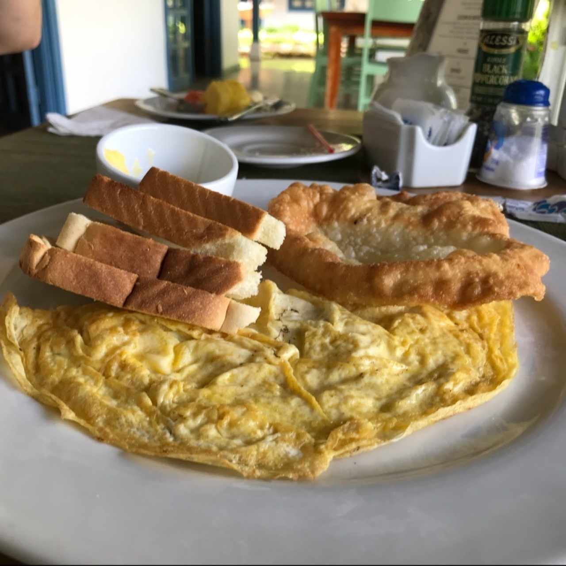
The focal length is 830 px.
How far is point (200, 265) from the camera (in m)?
0.409
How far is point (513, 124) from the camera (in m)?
0.588
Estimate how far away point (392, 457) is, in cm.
36.3
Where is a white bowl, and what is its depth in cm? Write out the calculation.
Location: (169, 155)
Edges: (96, 146), (236, 165)
Size in pixels = √((236 - 96)² + (165 - 146)²) = 141 px
Physical size ≈ 9.0 cm
Distance from the camera = focal length · physical size / size in pixels = 830 · 9.0 / 141 = 53.0 cm
